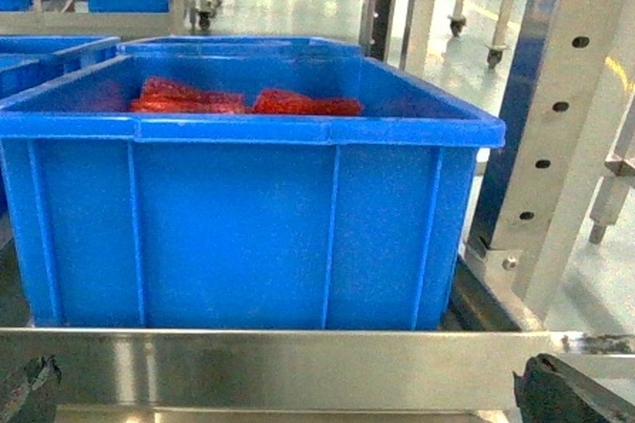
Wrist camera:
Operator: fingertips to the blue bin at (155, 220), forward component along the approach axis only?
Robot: 10.7 in
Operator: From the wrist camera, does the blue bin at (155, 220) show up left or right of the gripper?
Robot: left
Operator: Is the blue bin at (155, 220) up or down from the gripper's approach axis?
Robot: down
